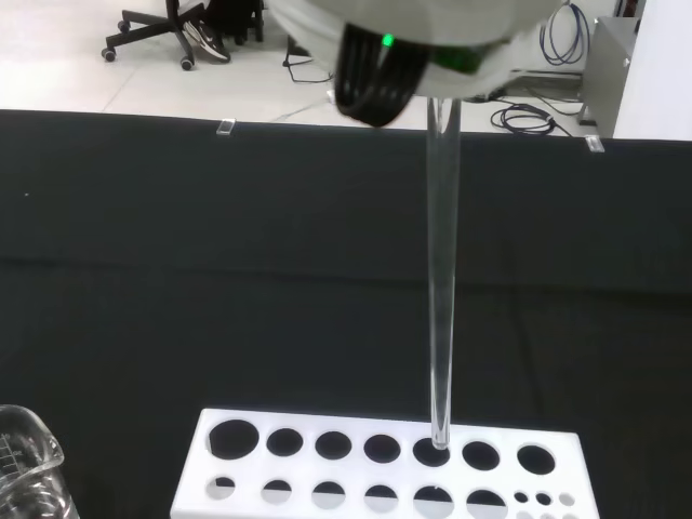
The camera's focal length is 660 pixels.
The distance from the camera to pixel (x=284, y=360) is 56.1 cm.
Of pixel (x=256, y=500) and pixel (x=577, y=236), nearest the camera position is pixel (x=256, y=500).
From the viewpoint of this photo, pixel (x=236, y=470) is 38.8 cm away.
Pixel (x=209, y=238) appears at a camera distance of 69.9 cm.
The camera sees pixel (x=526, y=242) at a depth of 71.6 cm.
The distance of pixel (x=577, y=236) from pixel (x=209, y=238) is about 40.0 cm.
